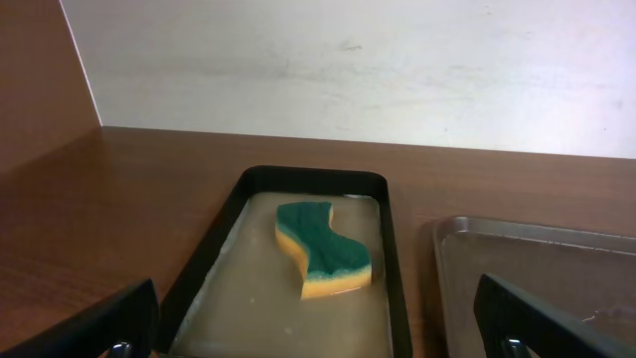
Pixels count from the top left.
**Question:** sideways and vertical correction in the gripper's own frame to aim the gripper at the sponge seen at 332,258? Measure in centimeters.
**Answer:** 1.3 to the right / 12.9 down

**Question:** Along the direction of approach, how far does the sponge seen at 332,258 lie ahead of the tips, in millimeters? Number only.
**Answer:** 173

